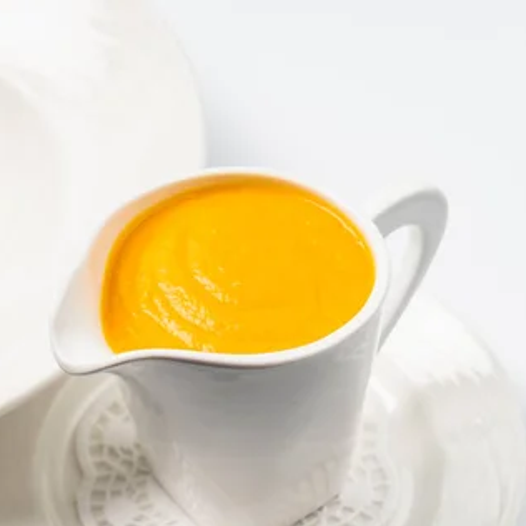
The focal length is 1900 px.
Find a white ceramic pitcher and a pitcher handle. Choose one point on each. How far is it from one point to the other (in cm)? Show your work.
White ceramic pitcher: at (252, 400), depth ≈ 48.4 cm
Pitcher handle: at (416, 252), depth ≈ 52.3 cm
Difference across the image ≈ 6.3 cm
Depth difference = 52.3 − 48.4 = 3.9 cm
Straight-line distance = √(difference across the image² + depth difference²) = √(6.3² + 3.9²) = 7.4 cm
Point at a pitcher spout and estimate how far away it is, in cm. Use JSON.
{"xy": [80, 327], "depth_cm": 49.5}
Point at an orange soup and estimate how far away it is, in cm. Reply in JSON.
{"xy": [235, 270], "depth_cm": 48.6}
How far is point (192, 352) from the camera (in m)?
0.468
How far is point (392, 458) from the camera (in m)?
0.561
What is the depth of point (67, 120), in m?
0.652
